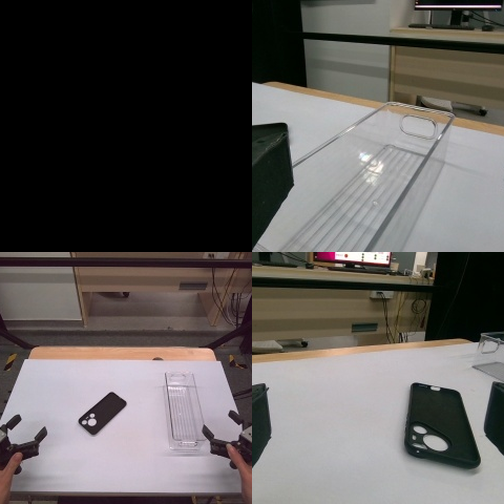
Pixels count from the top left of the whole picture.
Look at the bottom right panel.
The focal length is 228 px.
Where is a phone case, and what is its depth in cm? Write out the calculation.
Location: (439, 422)
Edge pixels: (406, 421), (471, 429)
Span in the image = √((471 - 406)² + (429 - 421)²) = 65 px
Real span ≈ 8.2 cm
Distance = focal length × real span / span in the image = 228 × 8.2 / 65 = 28.8 cm
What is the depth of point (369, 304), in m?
1.606
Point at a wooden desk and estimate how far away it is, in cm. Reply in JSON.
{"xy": [314, 310], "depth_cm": 146.9}
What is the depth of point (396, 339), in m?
1.835
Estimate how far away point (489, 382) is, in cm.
42.4
